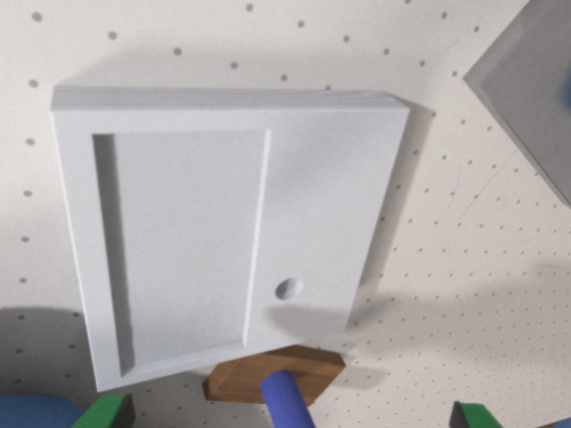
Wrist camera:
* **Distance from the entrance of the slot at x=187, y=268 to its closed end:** 0.4 cm
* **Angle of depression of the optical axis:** 48°
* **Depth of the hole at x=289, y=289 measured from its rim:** 0.5 cm
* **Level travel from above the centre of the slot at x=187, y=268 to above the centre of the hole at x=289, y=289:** 4.1 cm
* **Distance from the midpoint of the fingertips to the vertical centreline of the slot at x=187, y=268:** 1.4 cm
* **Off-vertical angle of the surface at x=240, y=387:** 90°
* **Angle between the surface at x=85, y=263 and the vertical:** 90°
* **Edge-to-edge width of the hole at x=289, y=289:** 1.1 cm
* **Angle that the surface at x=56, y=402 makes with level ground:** 57°
